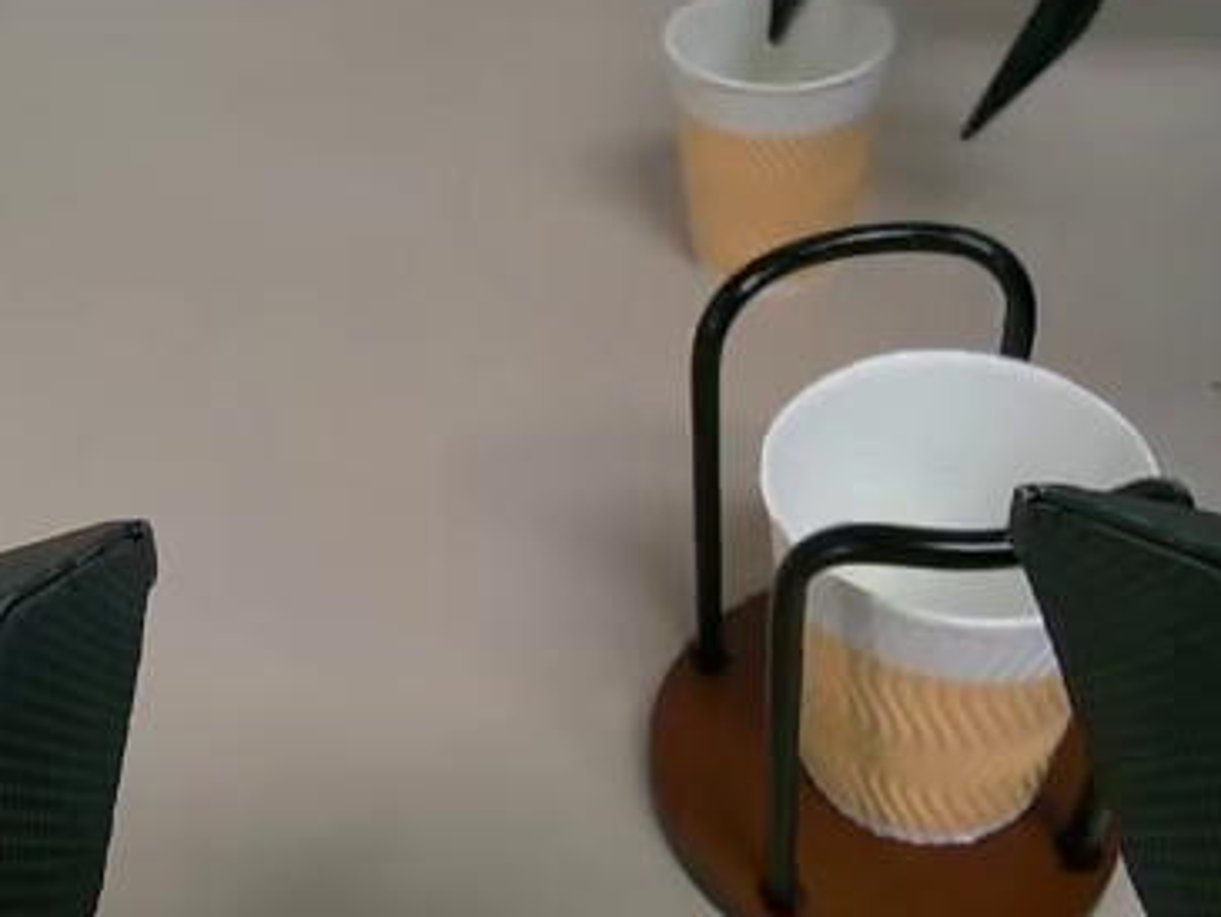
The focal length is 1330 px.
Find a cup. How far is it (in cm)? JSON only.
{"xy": [771, 115], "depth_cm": 39.3}
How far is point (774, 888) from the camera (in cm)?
26.3
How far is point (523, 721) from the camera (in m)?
0.313
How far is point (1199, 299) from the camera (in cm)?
39.4
